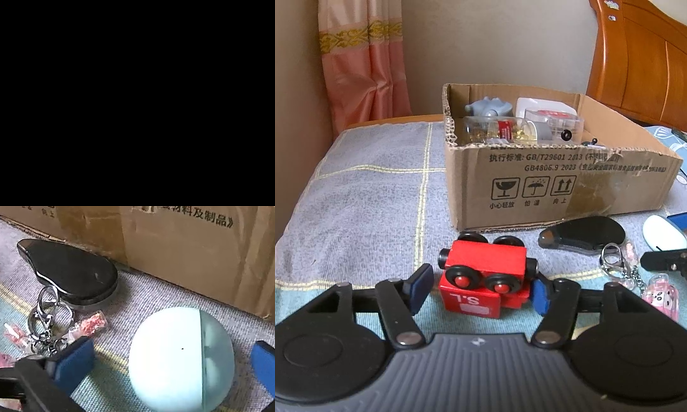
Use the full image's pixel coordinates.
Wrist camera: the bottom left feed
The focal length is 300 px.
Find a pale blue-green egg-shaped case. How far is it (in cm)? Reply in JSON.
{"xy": [182, 362], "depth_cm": 13.2}
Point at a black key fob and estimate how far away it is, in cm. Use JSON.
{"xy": [72, 271], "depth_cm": 18.0}
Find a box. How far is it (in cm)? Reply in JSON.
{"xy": [184, 223], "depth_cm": 14.5}
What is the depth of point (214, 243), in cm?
14.5
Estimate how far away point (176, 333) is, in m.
0.142
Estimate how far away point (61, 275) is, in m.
0.178
